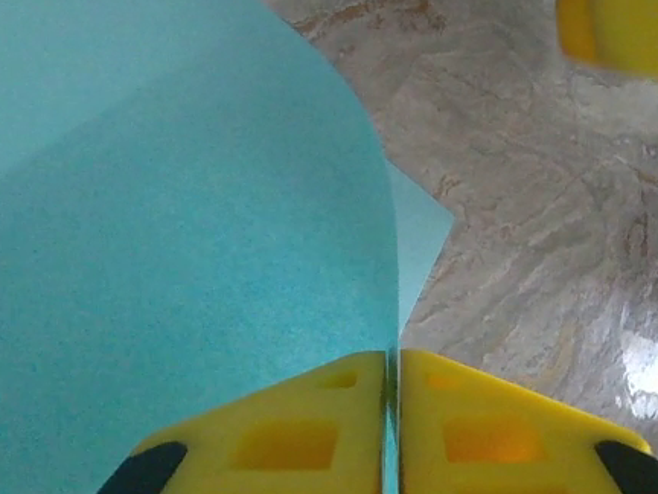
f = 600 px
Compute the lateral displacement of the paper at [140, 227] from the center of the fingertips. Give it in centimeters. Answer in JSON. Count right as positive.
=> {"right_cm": -4.7}
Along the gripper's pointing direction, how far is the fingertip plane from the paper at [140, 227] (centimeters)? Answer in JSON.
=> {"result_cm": 2.7}
